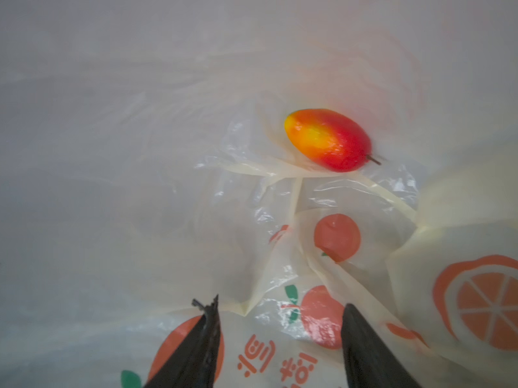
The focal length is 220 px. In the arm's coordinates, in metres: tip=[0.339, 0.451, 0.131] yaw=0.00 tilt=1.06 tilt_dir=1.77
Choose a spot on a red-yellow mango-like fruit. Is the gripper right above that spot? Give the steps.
Red-yellow mango-like fruit: at (329, 139)
Where the gripper would land: (323, 326)
Error right in the picture ~ 0.026 m
Error up in the picture ~ 0.147 m
Picture right, in the arm's axes = (cos(yaw), sin(yaw)) = (cos(0.00), sin(0.00)) = (1.000, 0.000)
Picture up, in the arm's axes = (-sin(yaw), cos(yaw)) = (0.000, 1.000)
Move = error right * picture right + error up * picture up = 0.026 * (1.000, 0.000) + 0.147 * (0.000, 1.000) = (0.026, 0.147) m
New position = tip + move = (0.339, 0.451) + (0.026, 0.147) = (0.365, 0.598) m
Distance to move = sqrt(0.026**2 + 0.147**2) = 0.149 m
Lined up (within 0.02 m)? 0.149 >= 0.02, so no
